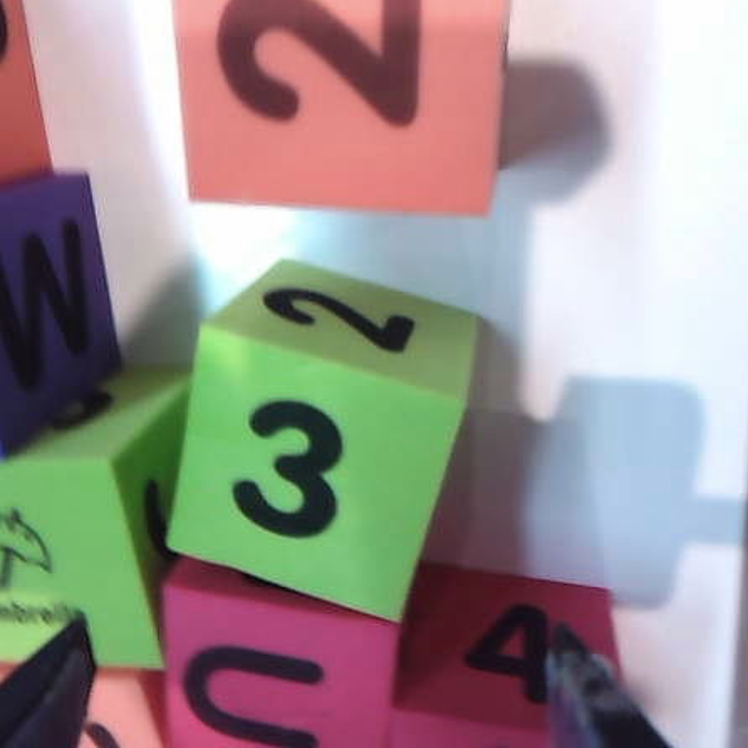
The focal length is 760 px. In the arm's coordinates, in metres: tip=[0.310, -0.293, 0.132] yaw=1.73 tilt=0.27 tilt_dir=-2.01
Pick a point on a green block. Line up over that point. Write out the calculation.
Green block: at (321, 428)
Going straight down, the gripper lands at: (401, 466)
Error right in the image ≈ -0.015 m
Error up in the image ≈ 0.006 m
Image right, in the arm's axes = (cos(yaw), sin(yaw)) = (cos(1.73), sin(1.73)) = (-0.159, 0.987)
Image up, in the arm's axes = (-sin(yaw), cos(yaw)) = (-0.987, -0.159)
Move = error right × image right + error up × image up = -0.015 × (-0.159, 0.987) + 0.006 × (-0.987, -0.159) = (-0.004, -0.016) m
Target = tip + move = (0.310, -0.293) + (-0.004, -0.016) = (0.306, -0.309) m
Length of the move = √((-0.004)² + (-0.016)²) = 0.016 m
Lined up before the move (within 0.02 m)? 0.016 < 0.02, so yes
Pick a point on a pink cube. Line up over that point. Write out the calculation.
Pink cube: at (272, 664)
Going straight down, the gripper lands at: (401, 466)
Error right in the image ≈ -0.026 m
Error up in the image ≈ -0.050 m
Image right, in the arm's axes = (cos(yaw), sin(yaw)) = (cos(1.73), sin(1.73)) = (-0.159, 0.987)
Image up, in the arm's axes = (-sin(yaw), cos(yaw)) = (-0.987, -0.159)
Move = error right × image right + error up × image up = -0.026 × (-0.159, 0.987) + (-0.050) × (-0.987, -0.159) = (0.053, -0.018) m
Target = tip + move = (0.310, -0.293) + (0.053, -0.018) = (0.363, -0.311) m
Length of the move = √(0.053² + (-0.018)²) = 0.056 m
Lined up before the move (within 0.02 m)? 0.056 ≥ 0.02, so no
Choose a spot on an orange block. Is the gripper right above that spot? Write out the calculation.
Orange block: at (339, 67)
Going straight down, the gripper lands at: (401, 466)
Error right in the image ≈ -0.010 m
Error up in the image ≈ 0.068 m
Image right, in the arm's axes = (cos(yaw), sin(yaw)) = (cos(1.73), sin(1.73)) = (-0.159, 0.987)
Image up, in the arm's axes = (-sin(yaw), cos(yaw)) = (-0.987, -0.159)
Move = error right × image right + error up × image up = -0.010 × (-0.159, 0.987) + 0.068 × (-0.987, -0.159) = (-0.066, -0.021) m
Target = tip + move = (0.310, -0.293) + (-0.066, -0.021) = (0.244, -0.314) m
Length of the move = √((-0.066)² + (-0.021)²) = 0.069 m
Lined up (within 0.02 m)? 0.069 ≥ 0.02, so no
